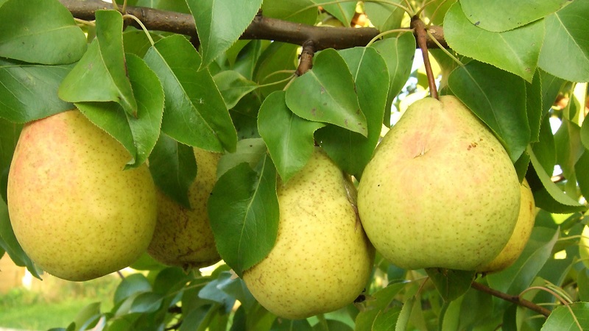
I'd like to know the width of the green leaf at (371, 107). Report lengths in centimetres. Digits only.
3.3
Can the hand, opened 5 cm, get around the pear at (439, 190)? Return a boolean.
False
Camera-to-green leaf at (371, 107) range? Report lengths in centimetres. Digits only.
52.7
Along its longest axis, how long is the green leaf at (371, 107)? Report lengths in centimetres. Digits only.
6.6
